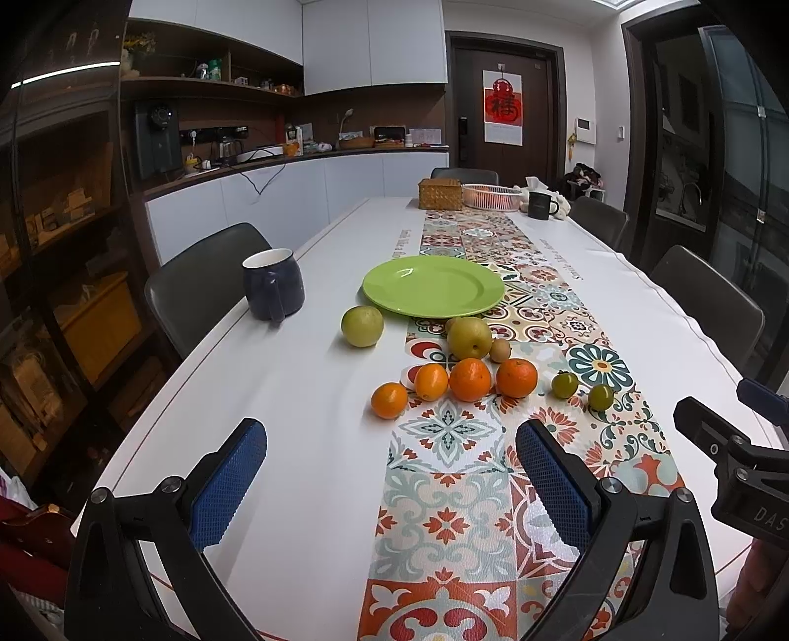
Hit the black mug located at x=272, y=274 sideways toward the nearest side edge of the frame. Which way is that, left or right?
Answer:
left
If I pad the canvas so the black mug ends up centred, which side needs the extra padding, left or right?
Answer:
left
